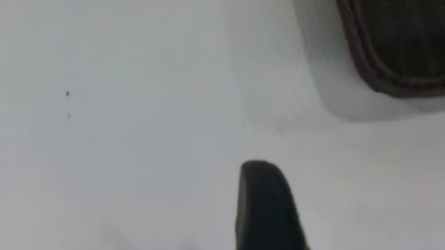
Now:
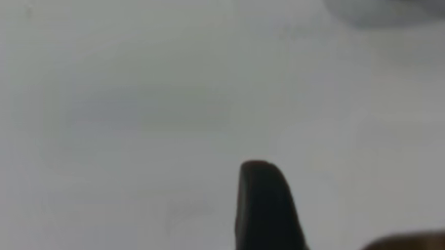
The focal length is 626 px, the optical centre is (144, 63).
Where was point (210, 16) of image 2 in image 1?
[219, 112]
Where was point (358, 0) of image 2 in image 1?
[348, 95]
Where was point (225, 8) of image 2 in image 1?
[232, 103]
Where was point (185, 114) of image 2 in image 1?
[198, 204]
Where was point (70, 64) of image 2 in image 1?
[100, 158]
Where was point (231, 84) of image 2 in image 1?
[237, 176]
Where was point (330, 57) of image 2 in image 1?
[322, 151]
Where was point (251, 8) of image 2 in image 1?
[255, 103]
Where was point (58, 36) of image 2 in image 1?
[89, 132]
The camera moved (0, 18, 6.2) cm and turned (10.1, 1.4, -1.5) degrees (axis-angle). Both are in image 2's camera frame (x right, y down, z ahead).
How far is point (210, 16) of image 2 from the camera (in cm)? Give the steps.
In image 1: (219, 112)
Lens distortion: small
Corrected for the turn = (219, 112) rotated by (-10.1, -1.4, 1.5) degrees = (203, 227)
Parallax in y = 227 - 16 = 211 px
Pixels from centre = 227 - 63 = 164 px
Depth = (focal length × move down - pixels from centre × move ahead) / parallax = (626 × 18 - 164 × 6.2) / 211 = (11268 - 1016.8) / 211 = 10251.2 / 211 = 48.6 cm
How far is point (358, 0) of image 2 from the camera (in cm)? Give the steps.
In image 1: (348, 95)
Lens distortion: small
Corrected for the turn = (348, 95) rotated by (-10.1, -1.4, 1.5) degrees = (334, 212)
Parallax in y = 212 - 0 = 212 px
Pixels from centre = 212 - 63 = 149 px
Depth = (focal length × move down - pixels from centre × move ahead) / parallax = (626 × 18 - 149 × 6.2) / 212 = (11268 - 923.8) / 212 = 10344.2 / 212 = 48.8 cm
